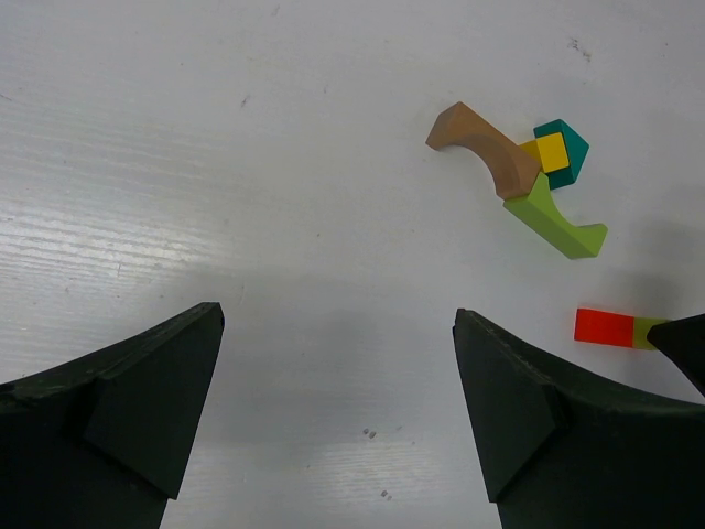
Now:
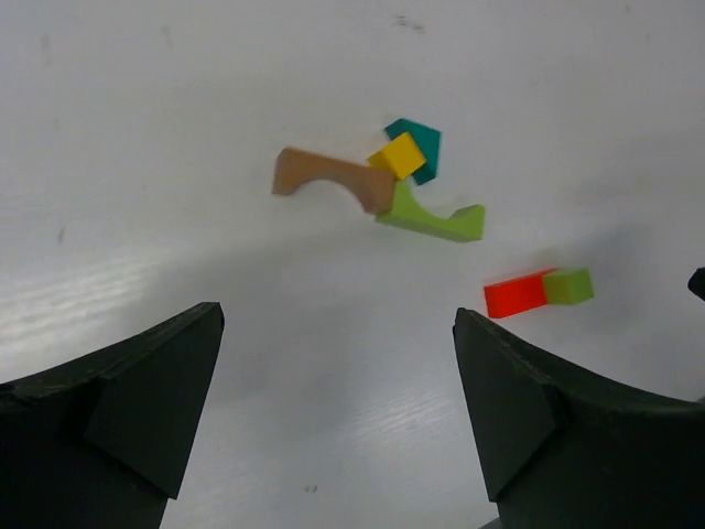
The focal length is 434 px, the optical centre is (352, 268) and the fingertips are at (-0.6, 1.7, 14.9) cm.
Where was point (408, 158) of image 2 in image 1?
[555, 156]
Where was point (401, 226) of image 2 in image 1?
[525, 221]
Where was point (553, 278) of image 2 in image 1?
[645, 321]
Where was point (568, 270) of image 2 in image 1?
[663, 318]
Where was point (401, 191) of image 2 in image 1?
[541, 182]
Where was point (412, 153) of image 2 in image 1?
[560, 153]
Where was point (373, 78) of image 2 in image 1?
[539, 82]
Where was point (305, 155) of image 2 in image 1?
[474, 114]
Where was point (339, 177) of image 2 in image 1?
[490, 149]
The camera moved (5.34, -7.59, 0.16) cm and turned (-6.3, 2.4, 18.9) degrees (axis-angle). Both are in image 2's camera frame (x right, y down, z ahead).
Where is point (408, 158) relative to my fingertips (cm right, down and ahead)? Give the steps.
Match in image 1: (555, 156)
Lens distortion: small
Without the rotation = (555, 156) rotated by (6.3, -2.4, -18.9) degrees = (486, 47)
Shift in y = 47 - 158 = -111 px
Pixels from centre = 47 - 268 = -221 px
Depth = (focal length · move down - pixels from centre · move ahead) / shift = (434 · (-7.59) - (-221) · 0.16) / (-111) = (-3294.06 - (-35.36)) / (-111) = -3258.7 / (-111) = 29.4 cm
Right of the camera = (x - centre x) · depth / focal length = (408 - 352) · 29.4 / 434 = 3.8 cm
Down from the camera = (y - centre y) · depth / focal length = (158 - 268) · 29.4 / 434 = -7.5 cm
Offset = (right, down, depth) - fingertips = (3.8, -7.5, 29.4) - (-0.6, 1.7, 14.9) = (4.4, -9.2, 14.5) cm
Would the fingertips close on that exact spot? no
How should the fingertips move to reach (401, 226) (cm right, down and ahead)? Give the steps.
Match in image 1: (525, 221)
Lens distortion: small
Without the rotation = (525, 221) rotated by (6.3, -2.4, -18.9) degrees = (476, 122)
Shift in y = 122 - 226 = -104 px
Pixels from centre = 122 - 268 = -146 px
Depth = (focal length · move down - pixels from centre · move ahead) / shift = (434 · (-7.59) - (-146) · 0.16) / (-104) = (-3294.06 - (-23.36)) / (-104) = -3270.7 / (-104) = 31.4 cm
Right of the camera = (x - centre x) · depth / focal length = (401 - 352) · 31.4 / 434 = 3.5 cm
Down from the camera = (y - centre y) · depth / focal length = (226 - 268) · 31.4 / 434 = -3.0 cm
Offset = (right, down, depth) - fingertips = (3.5, -3.0, 31.4) - (-0.6, 1.7, 14.9) = (4.1, -4.7, 16.5) cm
Would the fingertips close on that exact spot? no
